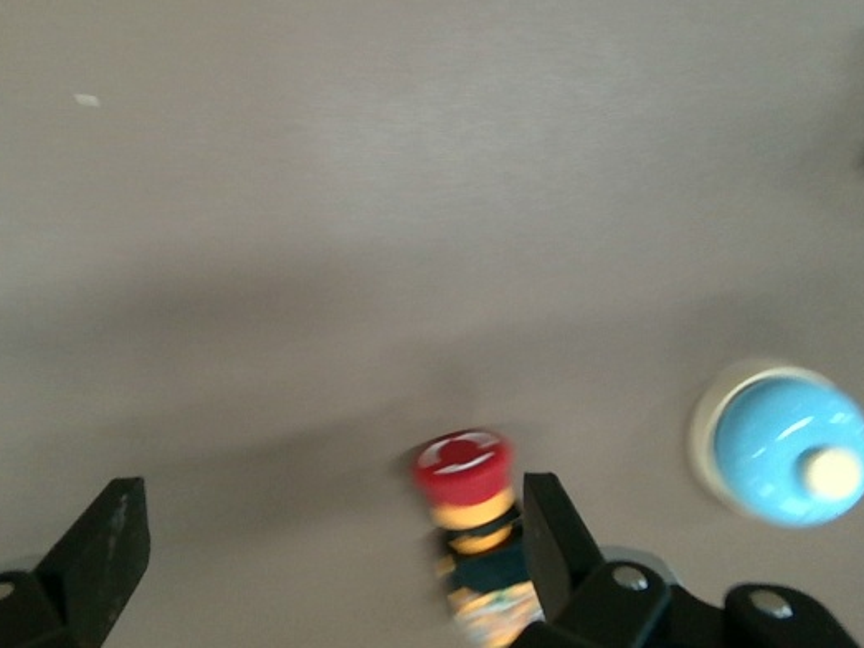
In the wrist cam, what up/down offset separates the end effector's pointing axis from the red-capped push button at 469,493?
(A) 3.8 cm down (B) 3.8 cm up
A
In this picture, how far from the camera is the red-capped push button at 469,493?
(A) 39.6 cm (B) 65.6 cm (C) 23.8 cm (D) 14.4 cm
C
Is the red-capped push button at 469,493 to your left, gripper-wise?
(A) Yes (B) No
B
